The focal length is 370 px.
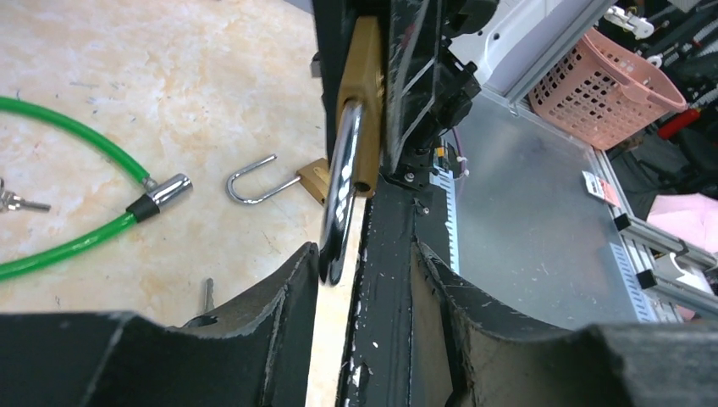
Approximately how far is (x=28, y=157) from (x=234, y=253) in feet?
0.636

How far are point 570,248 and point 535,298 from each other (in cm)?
15.6

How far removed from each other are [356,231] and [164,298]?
207mm

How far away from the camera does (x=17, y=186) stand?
0.984ft

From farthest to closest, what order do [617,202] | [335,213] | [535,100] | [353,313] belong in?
1. [535,100]
2. [617,202]
3. [353,313]
4. [335,213]

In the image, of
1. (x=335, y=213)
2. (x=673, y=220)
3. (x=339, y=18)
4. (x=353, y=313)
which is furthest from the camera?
(x=673, y=220)

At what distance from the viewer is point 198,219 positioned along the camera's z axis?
1.160 ft

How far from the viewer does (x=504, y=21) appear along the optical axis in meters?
0.413

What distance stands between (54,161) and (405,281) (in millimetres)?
359

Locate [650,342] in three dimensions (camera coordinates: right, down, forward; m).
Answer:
(0.025, 0.012, 0.032)

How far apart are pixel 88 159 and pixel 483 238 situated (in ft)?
1.542

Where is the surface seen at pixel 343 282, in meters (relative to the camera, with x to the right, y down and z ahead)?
(-0.023, 0.083, 0.385)

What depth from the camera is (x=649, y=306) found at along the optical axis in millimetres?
598

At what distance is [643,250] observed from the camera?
2.297 feet

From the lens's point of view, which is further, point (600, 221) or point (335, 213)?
point (600, 221)

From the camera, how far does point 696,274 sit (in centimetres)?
72.6

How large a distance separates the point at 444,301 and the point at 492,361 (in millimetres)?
31

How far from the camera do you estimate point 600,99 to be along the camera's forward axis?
76.9cm

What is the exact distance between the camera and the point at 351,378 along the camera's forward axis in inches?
13.01

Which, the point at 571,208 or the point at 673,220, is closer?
the point at 571,208

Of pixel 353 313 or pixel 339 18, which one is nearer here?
pixel 339 18

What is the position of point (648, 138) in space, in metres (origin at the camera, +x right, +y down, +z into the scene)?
(2.841, -0.650, 3.631)

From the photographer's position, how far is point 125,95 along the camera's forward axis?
395mm
